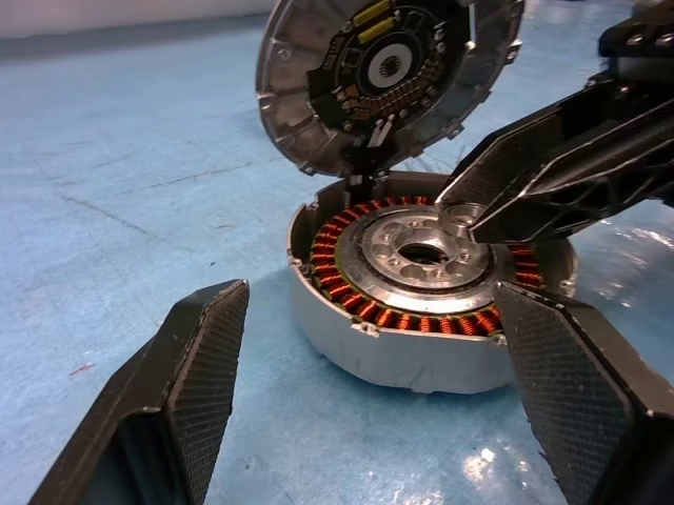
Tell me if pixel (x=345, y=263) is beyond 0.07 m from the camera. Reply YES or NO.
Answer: YES
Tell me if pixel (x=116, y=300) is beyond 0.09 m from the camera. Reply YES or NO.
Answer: YES
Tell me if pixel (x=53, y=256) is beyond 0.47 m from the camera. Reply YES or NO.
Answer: NO
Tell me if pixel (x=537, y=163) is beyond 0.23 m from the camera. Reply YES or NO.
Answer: NO
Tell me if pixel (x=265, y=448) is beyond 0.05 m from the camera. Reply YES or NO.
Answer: YES
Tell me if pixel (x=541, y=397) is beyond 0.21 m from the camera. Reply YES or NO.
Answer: NO
